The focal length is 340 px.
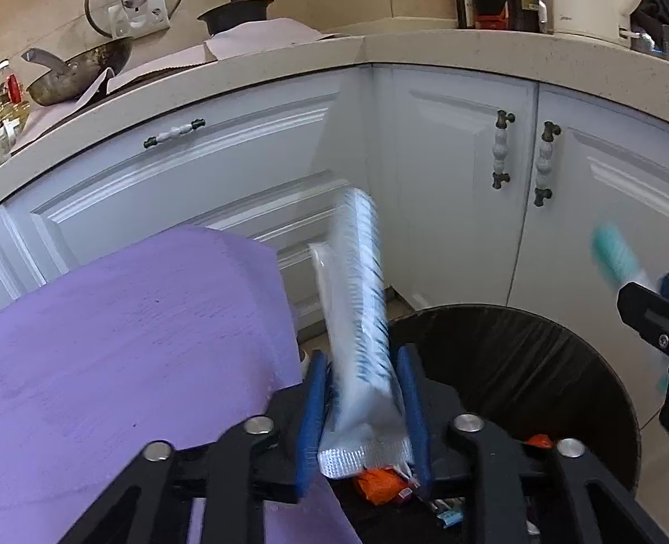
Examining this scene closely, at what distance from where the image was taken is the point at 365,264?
0.125 metres

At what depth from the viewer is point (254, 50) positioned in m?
0.522

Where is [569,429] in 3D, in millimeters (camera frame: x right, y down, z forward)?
(209, 144, 231)

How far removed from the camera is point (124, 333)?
0.752 ft

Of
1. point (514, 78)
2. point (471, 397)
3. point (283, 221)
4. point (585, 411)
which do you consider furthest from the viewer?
point (283, 221)

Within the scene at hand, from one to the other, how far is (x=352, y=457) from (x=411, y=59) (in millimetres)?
585

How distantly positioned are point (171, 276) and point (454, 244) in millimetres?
519

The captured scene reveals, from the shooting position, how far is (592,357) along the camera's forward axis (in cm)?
22.3

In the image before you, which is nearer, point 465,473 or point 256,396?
point 465,473

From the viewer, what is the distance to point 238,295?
0.251m

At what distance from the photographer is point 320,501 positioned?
4.96 inches

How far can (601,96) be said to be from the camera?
23.6 centimetres

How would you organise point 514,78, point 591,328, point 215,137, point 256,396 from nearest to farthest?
point 256,396 → point 514,78 → point 591,328 → point 215,137

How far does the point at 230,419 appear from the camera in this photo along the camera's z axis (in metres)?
0.163

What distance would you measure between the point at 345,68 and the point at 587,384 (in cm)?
65.7

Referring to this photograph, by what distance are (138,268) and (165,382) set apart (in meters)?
0.159

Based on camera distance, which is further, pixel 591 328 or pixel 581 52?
pixel 591 328

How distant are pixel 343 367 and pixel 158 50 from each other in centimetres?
115.6

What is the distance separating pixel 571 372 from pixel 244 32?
836mm

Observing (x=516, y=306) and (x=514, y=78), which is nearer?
(x=514, y=78)

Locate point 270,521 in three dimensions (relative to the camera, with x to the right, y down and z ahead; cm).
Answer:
(-3.1, 10.9, 11.9)

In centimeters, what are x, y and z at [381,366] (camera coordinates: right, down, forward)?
(1.5, 3.1, 10.7)

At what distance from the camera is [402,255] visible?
847 millimetres
